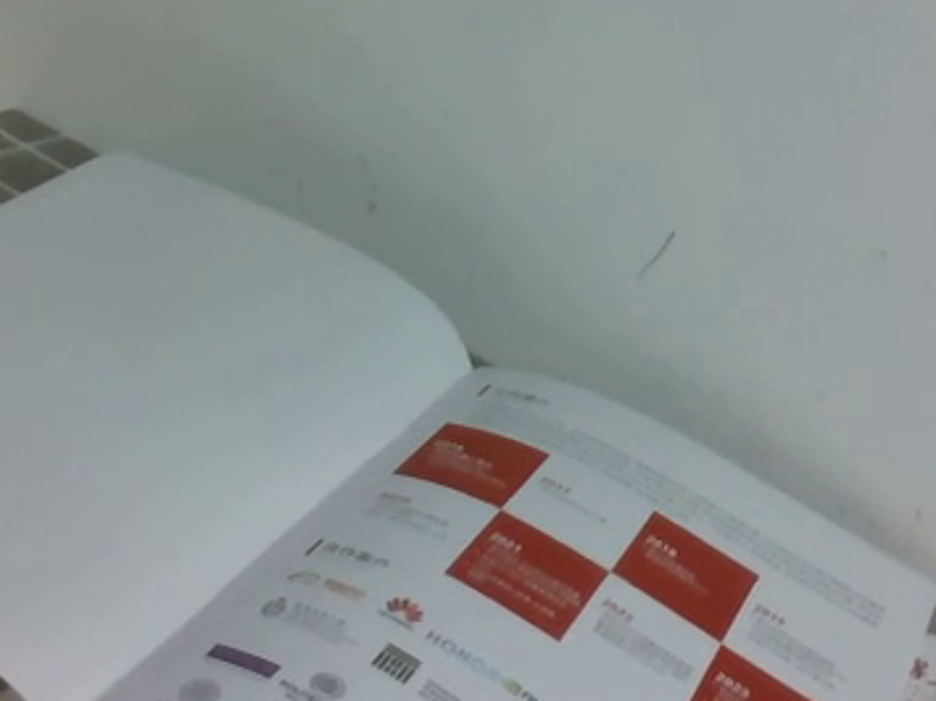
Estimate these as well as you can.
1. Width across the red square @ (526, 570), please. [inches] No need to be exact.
2 in
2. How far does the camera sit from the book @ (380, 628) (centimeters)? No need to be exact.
54 cm
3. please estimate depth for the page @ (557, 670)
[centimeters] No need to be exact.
55 cm
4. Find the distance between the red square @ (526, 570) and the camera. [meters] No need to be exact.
0.59 m
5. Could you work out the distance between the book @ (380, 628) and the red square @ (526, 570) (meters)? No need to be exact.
0.07 m
